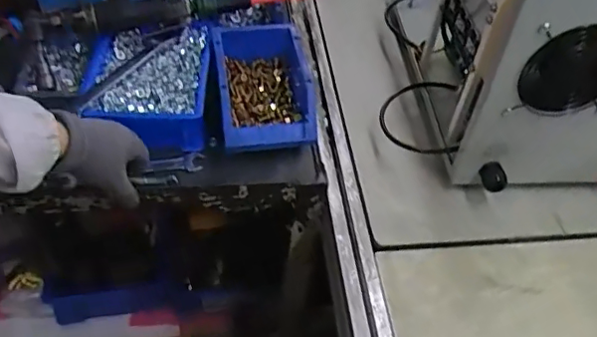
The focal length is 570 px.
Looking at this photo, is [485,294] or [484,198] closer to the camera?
[485,294]

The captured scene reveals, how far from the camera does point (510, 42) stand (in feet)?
1.74

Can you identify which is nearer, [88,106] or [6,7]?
[88,106]

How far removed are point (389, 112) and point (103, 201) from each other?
37.3 cm

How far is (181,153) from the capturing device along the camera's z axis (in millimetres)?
690

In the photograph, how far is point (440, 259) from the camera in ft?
2.06

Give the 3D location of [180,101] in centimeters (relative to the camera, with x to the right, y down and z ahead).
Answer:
(-14.3, -8.1, 69.1)

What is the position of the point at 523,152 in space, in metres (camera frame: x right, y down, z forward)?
(0.254, -0.019, 0.644)

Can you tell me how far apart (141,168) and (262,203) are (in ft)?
0.47

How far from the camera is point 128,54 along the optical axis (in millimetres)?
751

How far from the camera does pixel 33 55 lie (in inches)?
29.06

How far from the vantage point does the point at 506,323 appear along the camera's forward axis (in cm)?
58.4

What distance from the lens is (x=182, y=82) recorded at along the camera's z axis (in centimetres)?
70.0

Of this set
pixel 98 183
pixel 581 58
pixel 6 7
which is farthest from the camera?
pixel 6 7

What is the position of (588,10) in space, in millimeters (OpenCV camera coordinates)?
(264, -143, 519)

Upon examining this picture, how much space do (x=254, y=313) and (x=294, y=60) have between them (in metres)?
0.42

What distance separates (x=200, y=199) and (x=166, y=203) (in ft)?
0.13

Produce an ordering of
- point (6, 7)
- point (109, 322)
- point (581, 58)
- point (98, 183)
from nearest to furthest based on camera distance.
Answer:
1. point (581, 58)
2. point (98, 183)
3. point (6, 7)
4. point (109, 322)

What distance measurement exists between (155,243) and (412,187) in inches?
18.23

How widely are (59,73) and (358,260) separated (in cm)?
45.8

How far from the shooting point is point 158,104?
691mm

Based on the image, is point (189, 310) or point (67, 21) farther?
point (189, 310)

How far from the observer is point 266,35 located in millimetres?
724
